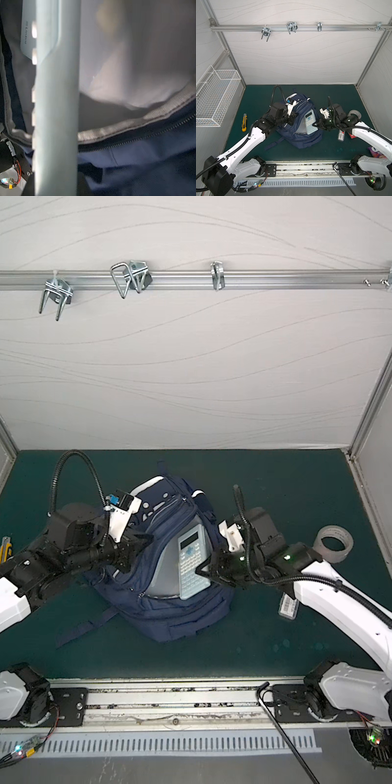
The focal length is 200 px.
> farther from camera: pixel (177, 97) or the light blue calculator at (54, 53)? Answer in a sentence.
Between pixel (177, 97) and the light blue calculator at (54, 53), the more distant from the lens is pixel (177, 97).
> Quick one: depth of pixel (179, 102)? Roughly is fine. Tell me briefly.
Pixel (179, 102) sits 15cm from the camera.
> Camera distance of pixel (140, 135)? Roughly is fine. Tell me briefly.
From the lens, pixel (140, 135) is about 16cm away.
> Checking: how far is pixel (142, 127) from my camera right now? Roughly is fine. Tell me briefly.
The estimated depth of pixel (142, 127) from the camera is 16cm.
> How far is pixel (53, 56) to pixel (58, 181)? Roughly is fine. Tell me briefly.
The 3D distance between pixel (53, 56) and pixel (58, 181) comes to 4cm.
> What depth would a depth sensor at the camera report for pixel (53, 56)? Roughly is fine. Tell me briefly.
The depth at pixel (53, 56) is 6cm.
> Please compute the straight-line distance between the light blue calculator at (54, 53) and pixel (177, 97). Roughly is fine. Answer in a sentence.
The estimated distance from pixel (177, 97) to the light blue calculator at (54, 53) is 11cm.
